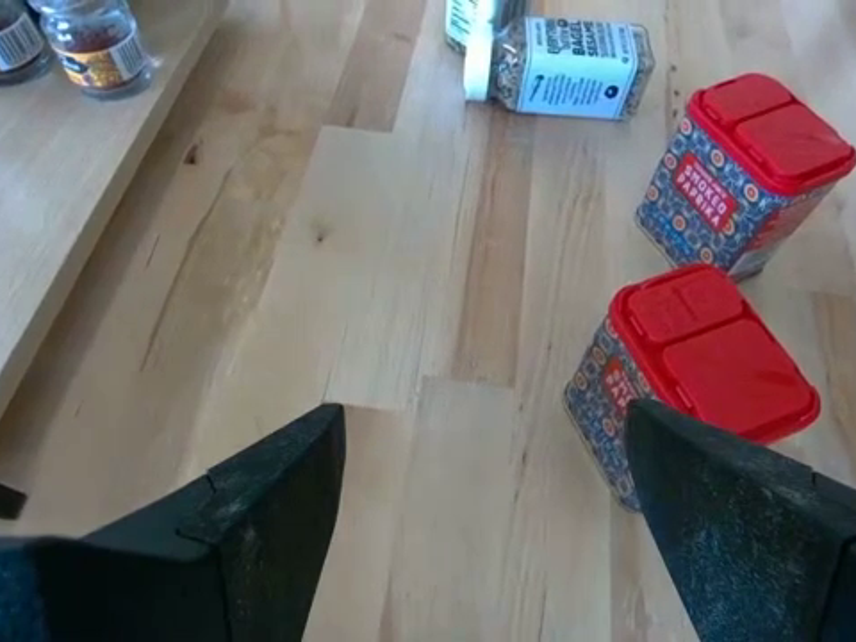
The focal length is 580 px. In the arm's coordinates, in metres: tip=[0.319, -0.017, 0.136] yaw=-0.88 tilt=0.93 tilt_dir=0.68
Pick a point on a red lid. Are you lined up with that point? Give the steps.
Red lid: pixel (717, 366)
Going straight down, the gripper lands at: (446, 574)
Offset right in the image: about 0.087 m
Offset up in the image: about 0.049 m
Image right, in the arm's axes = (cos(yaw), sin(yaw)) = (cos(-0.88), sin(-0.88)) = (0.637, -0.771)
Image up, in the arm's axes = (-sin(yaw), cos(yaw)) = (0.771, 0.637)
Move = offset right * image right + offset up * image up = 0.087 * (0.637, -0.771) + 0.049 * (0.771, 0.637) = (0.093, -0.036) m
Goal = tip + move = (0.319, -0.017) + (0.093, -0.036) = (0.412, -0.053) m
Length of the move = sqrt(0.093^2 + (-0.036)^2) = 0.100 m
Lined up (within 0.02 m)? 0.100 >= 0.02, so no
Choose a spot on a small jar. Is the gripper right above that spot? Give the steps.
Small jar: pixel (559, 68)
Going straight down, the gripper lands at: (446, 574)
Offset right in the image: about 0.068 m
Offset up in the image: about 0.266 m
Image right, in the arm's axes = (cos(yaw), sin(yaw)) = (cos(-0.88), sin(-0.88)) = (0.637, -0.771)
Image up, in the arm's axes = (-sin(yaw), cos(yaw)) = (0.771, 0.637)
Move = offset right * image right + offset up * image up = 0.068 * (0.637, -0.771) + 0.266 * (0.771, 0.637) = (0.248, 0.117) m
Goal = tip + move = (0.319, -0.017) + (0.248, 0.117) = (0.567, 0.100) m
Length of the move = sqrt(0.248^2 + 0.117^2) = 0.274 m
Lined up (within 0.02 m)? 0.274 >= 0.02, so no
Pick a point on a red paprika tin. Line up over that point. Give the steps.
Red paprika tin: pixel (757, 159)
Going straight down, the gripper lands at: (446, 574)
Offset right in the image: about 0.130 m
Offset up in the image: about 0.147 m
Image right, in the arm's axes = (cos(yaw), sin(yaw)) = (cos(-0.88), sin(-0.88)) = (0.637, -0.771)
Image up, in the arm's axes = (-sin(yaw), cos(yaw)) = (0.771, 0.637)
Move = offset right * image right + offset up * image up = 0.130 * (0.637, -0.771) + 0.147 * (0.771, 0.637) = (0.196, -0.007) m
Goal = tip + move = (0.319, -0.017) + (0.196, -0.007) = (0.515, -0.024) m
Length of the move = sqrt(0.196^2 + (-0.007)^2) = 0.196 m
Lined up to begin with (within 0.02 m)? 0.196 >= 0.02, so no
